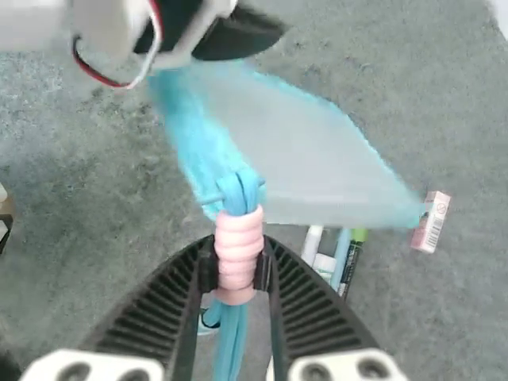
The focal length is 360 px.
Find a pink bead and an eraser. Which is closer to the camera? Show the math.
Pink bead: at (236, 248), depth ≈ 11.8 cm
Eraser: at (429, 221), depth ≈ 35.8 cm
Comparison: 11.8 < 35.8
Answer: pink bead
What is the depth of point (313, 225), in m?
0.328
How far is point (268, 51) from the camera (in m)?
0.359
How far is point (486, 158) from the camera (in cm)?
41.2
